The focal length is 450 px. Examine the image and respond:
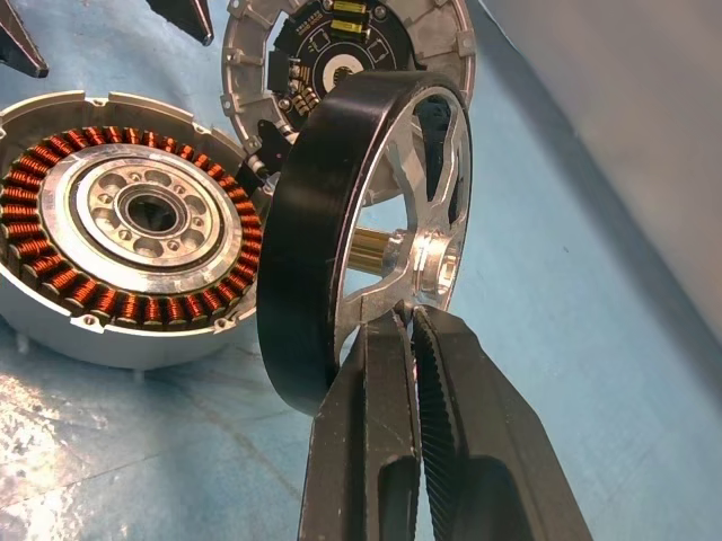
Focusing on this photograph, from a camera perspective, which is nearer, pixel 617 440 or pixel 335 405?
pixel 335 405

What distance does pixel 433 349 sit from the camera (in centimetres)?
7.8

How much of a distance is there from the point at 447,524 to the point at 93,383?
0.12 meters

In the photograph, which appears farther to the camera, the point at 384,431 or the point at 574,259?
the point at 574,259

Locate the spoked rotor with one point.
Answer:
[361, 227]

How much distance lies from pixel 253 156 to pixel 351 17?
0.200 feet

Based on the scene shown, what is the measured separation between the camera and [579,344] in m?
0.34

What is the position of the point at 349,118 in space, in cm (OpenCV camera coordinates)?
(-0.2, -3.0, 8.7)

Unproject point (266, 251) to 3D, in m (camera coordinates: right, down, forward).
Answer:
(-0.017, -0.004, 0.083)

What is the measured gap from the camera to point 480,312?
29.3 centimetres

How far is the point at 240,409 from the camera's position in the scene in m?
0.16

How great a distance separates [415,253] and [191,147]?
0.364ft

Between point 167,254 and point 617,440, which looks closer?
point 167,254

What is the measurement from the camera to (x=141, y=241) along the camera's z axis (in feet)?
0.46

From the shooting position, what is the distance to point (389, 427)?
2.53 inches

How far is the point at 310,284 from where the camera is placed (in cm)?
7.8

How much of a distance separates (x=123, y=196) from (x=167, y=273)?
0.03m

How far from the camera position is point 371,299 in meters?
0.10
